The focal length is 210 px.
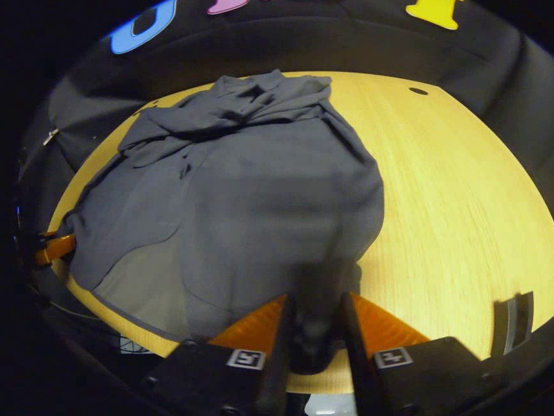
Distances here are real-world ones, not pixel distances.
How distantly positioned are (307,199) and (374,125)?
0.196m

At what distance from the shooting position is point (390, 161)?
212 millimetres

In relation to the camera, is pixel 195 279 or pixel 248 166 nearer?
pixel 195 279

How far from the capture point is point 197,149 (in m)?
0.281

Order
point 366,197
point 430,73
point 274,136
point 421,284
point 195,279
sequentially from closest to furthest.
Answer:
point 421,284 → point 195,279 → point 366,197 → point 274,136 → point 430,73

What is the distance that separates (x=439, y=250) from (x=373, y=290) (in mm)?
76

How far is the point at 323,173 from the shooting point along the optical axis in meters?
0.209

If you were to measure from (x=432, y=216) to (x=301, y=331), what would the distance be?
16.8 cm

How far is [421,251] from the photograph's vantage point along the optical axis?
14.0cm

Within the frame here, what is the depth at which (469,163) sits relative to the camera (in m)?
0.189

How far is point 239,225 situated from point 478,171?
0.320 metres

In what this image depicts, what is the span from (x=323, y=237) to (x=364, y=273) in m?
0.048

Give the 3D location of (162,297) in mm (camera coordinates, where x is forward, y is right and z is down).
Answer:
(151, -110, 89)

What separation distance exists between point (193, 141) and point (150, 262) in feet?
0.700

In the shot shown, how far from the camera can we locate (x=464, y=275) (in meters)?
0.114

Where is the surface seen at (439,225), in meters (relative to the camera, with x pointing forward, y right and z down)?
(0.150, 0.154, 0.018)

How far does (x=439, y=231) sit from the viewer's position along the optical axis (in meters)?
0.147

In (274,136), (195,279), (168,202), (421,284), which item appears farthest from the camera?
(274,136)

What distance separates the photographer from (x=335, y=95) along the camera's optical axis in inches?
13.90

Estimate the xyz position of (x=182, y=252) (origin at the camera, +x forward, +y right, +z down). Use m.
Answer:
(0.177, -0.091, 0.046)

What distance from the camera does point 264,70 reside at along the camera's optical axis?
520 millimetres

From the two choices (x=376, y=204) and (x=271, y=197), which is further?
(x=271, y=197)

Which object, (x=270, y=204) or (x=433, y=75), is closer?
(x=270, y=204)
